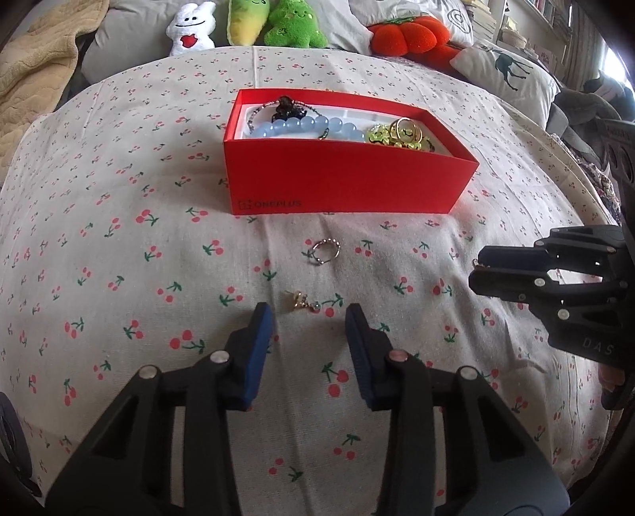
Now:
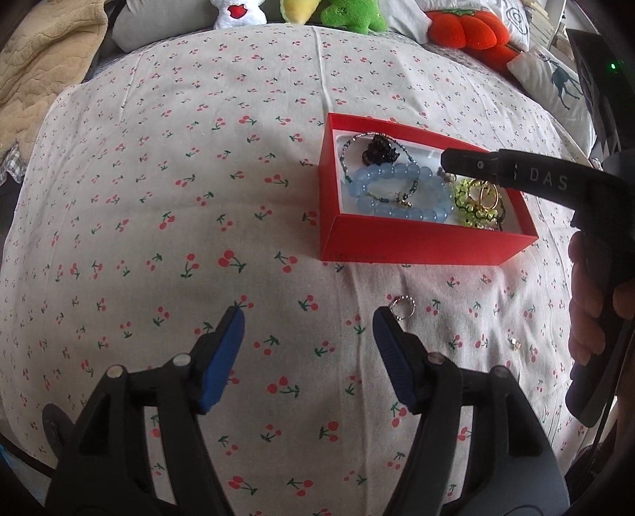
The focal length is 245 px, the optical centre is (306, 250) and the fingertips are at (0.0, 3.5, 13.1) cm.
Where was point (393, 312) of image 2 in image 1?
[315, 257]
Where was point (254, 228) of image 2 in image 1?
[173, 192]
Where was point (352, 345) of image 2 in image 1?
[262, 294]
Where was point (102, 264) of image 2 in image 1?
[48, 242]
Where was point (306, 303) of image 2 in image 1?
[210, 247]
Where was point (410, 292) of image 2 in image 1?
[333, 235]
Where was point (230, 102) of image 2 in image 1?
[172, 110]
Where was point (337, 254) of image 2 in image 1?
[245, 201]
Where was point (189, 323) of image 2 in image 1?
[105, 278]
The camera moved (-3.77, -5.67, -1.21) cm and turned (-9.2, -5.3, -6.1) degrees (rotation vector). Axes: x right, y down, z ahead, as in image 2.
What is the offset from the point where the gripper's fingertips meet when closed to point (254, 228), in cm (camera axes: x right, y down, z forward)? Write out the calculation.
Same point in image 1: (173, 192)
Lens distortion: too large to triangulate
Depth by eye ≈ 15.6 cm
Right of the camera = (x - centre x) · depth / focal length = (254 - 306) · 15.6 / 245 = -3.3 cm
Down from the camera = (y - centre y) · depth / focal length = (228 - 250) · 15.6 / 245 = -1.4 cm
From the fingertips = (right, down, depth) - fingertips = (-3.3, -1.4, 15.6) - (0.0, 3.5, 13.1) = (-3.3, -4.9, 2.5) cm
Is that point where the fingertips would close? no
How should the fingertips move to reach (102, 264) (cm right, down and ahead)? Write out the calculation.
Same point in image 1: (48, 242)
Lens distortion: too large to triangulate
Depth by eye ≈ 13.5 cm
Right of the camera ≈ -15.1 cm
Down from the camera ≈ 1.0 cm
From the fingertips = (right, down, depth) - fingertips = (-15.1, 1.0, 13.5) - (0.0, 3.5, 13.1) = (-15.1, -2.5, 0.4) cm
Is that point where the fingertips would close? no
